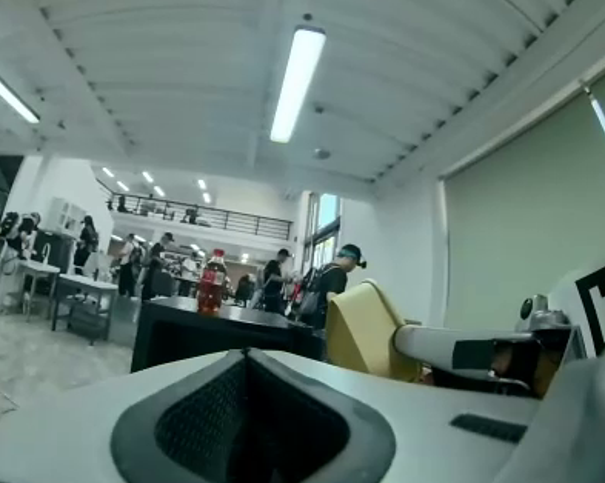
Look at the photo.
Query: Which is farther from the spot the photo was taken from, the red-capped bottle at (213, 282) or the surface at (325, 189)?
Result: The surface at (325, 189)
